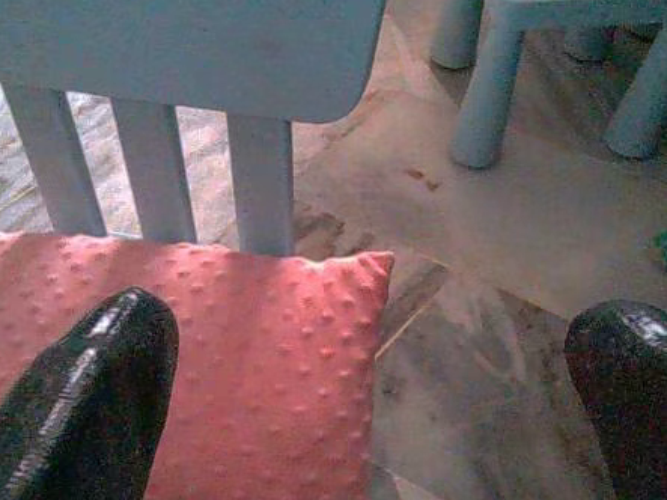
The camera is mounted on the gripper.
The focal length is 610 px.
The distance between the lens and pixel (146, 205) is 52.9 cm.
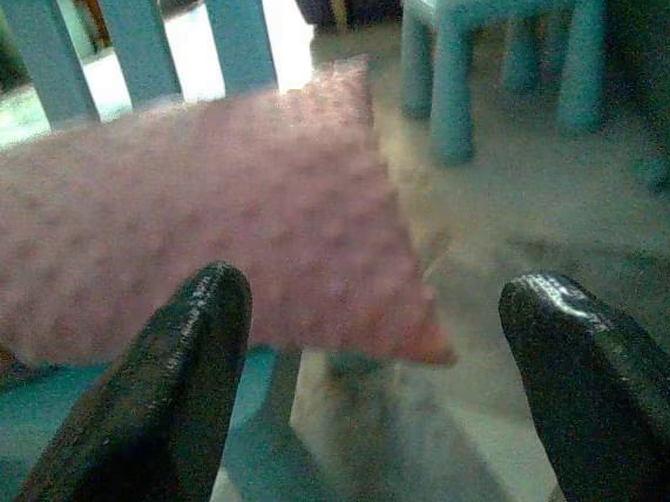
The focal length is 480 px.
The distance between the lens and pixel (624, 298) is 67.2 cm.
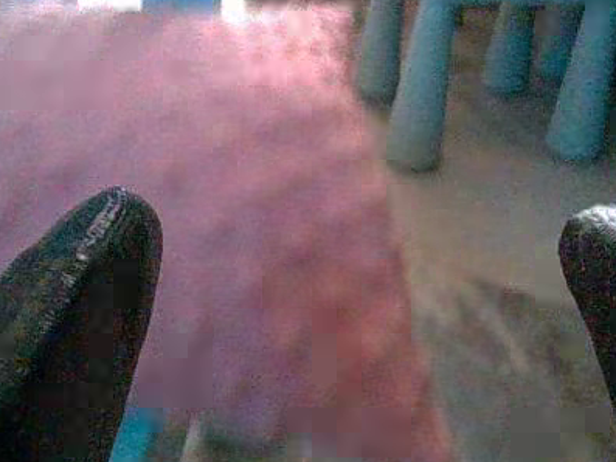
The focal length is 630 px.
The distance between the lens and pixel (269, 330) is 16.9 cm.
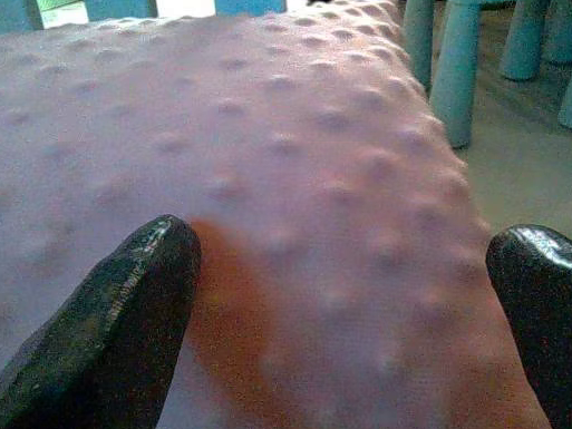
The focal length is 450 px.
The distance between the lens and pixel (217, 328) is 10.1 cm.
